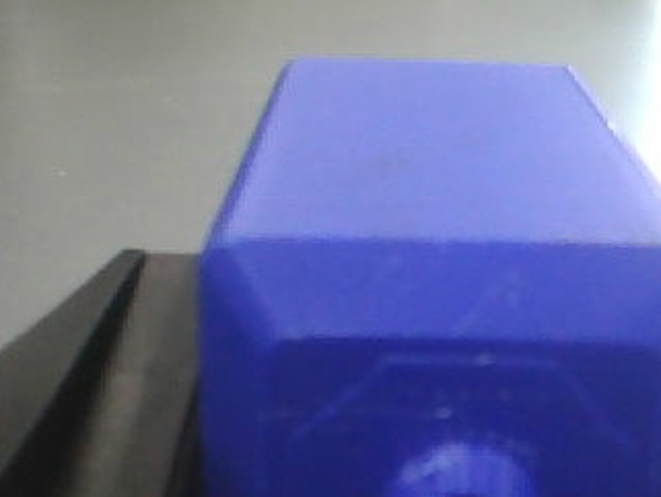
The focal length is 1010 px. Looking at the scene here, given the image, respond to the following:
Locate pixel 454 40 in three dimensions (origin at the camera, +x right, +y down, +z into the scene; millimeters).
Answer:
(333, -562, 2713)

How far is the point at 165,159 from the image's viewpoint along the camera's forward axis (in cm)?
223.3

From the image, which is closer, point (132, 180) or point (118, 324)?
point (118, 324)

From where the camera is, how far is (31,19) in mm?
2966

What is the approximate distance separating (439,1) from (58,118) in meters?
1.173

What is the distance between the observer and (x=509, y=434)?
82 mm

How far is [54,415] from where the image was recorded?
8.6 centimetres

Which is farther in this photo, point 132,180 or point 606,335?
point 132,180

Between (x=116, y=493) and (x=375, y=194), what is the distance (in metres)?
0.032

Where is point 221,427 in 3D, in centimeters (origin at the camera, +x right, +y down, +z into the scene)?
(-0.9, 1.4, 8.8)

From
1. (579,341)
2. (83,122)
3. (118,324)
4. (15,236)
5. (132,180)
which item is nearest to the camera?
(579,341)

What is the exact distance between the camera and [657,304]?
80 mm

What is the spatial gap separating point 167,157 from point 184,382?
217.3cm

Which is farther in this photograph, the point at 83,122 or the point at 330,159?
the point at 83,122

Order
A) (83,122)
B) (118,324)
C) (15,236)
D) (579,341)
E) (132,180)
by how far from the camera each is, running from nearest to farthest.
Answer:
1. (579,341)
2. (118,324)
3. (15,236)
4. (132,180)
5. (83,122)

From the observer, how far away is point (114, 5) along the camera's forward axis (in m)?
3.034

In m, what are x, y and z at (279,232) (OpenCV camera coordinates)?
(-0.004, -0.001, 0.085)

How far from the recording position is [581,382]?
80 mm

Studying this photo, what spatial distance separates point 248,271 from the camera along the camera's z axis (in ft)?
0.272

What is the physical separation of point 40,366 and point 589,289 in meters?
0.047

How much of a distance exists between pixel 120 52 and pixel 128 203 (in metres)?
0.795

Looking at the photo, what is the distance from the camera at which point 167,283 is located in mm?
109

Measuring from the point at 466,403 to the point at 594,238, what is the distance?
0.017 meters
